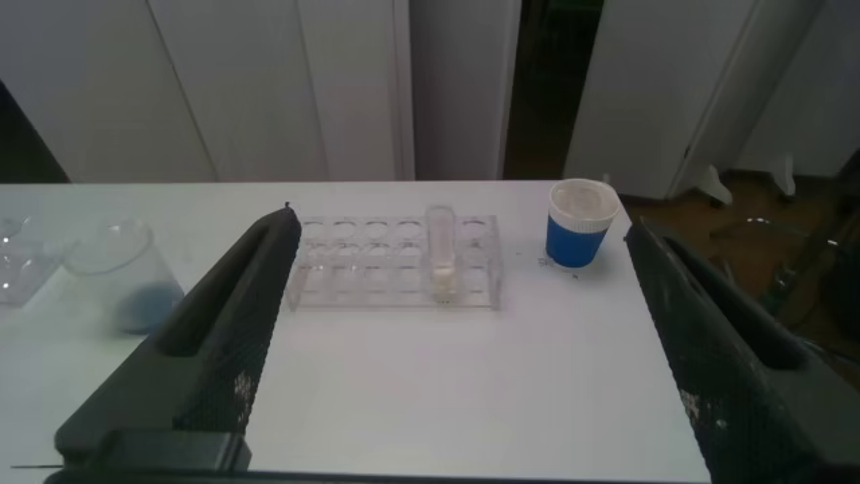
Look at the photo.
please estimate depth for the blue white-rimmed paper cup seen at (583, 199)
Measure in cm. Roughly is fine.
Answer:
About 48 centimetres.
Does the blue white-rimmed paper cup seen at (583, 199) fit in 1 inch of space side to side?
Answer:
No.
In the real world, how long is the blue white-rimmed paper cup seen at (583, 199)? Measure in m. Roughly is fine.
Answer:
About 0.10 metres.
